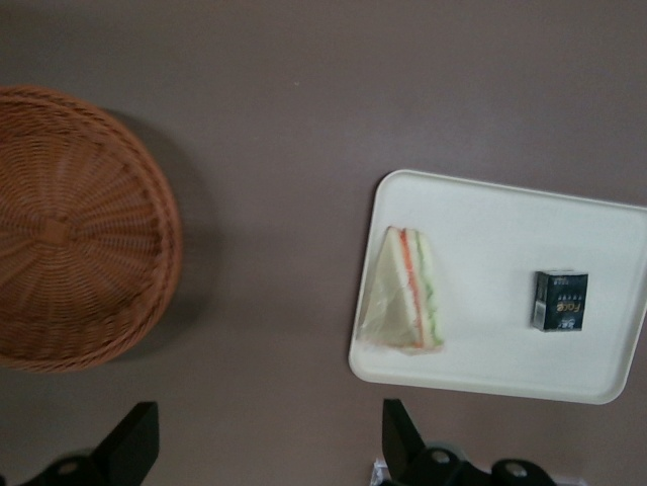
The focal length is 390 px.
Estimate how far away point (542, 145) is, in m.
0.469
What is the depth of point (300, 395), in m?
0.503
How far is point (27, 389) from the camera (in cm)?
47.7
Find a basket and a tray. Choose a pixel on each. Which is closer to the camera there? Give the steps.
Basket: at (72, 233), depth ≈ 43.5 cm
Tray: at (607, 243), depth ≈ 49.3 cm
Compare the depths: 43.5 < 49.3
Answer: basket
